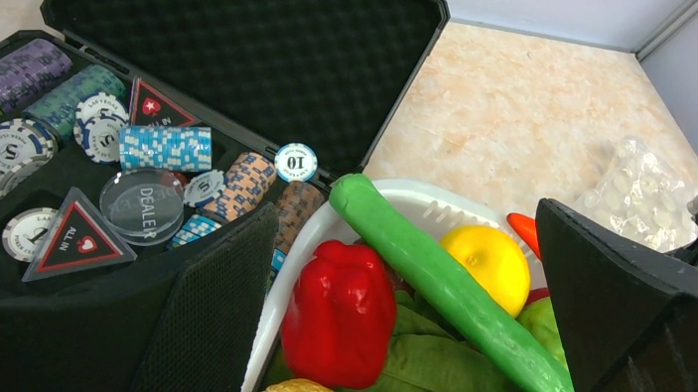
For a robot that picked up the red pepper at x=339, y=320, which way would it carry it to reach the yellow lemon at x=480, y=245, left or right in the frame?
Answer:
right
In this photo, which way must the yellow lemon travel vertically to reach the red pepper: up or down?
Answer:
down
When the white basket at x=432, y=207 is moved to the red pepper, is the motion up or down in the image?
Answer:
down
